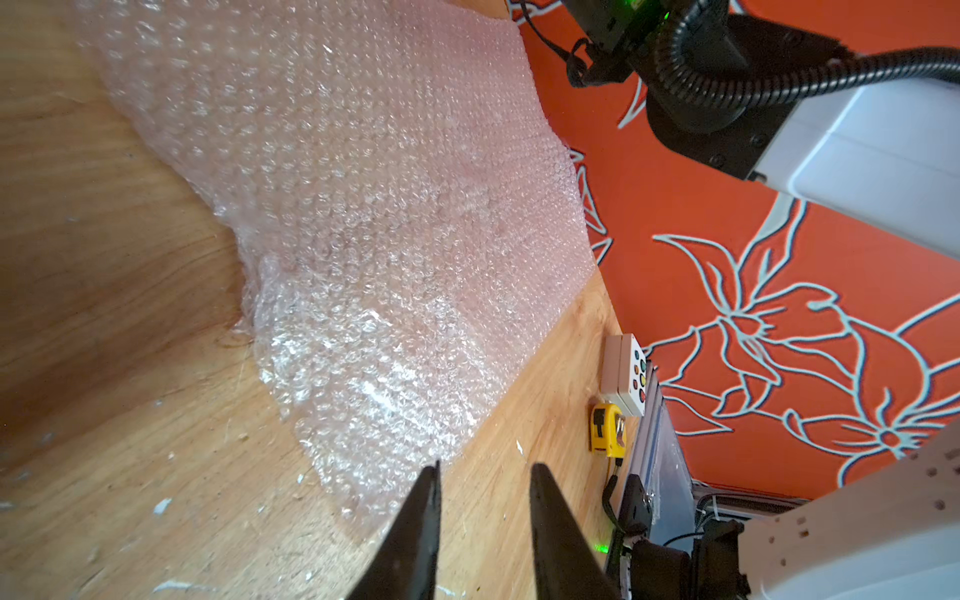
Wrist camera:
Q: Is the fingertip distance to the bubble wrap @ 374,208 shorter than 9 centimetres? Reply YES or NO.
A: NO.
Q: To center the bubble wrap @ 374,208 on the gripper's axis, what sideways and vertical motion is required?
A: 6.8 centimetres to the left; 3.7 centimetres up.
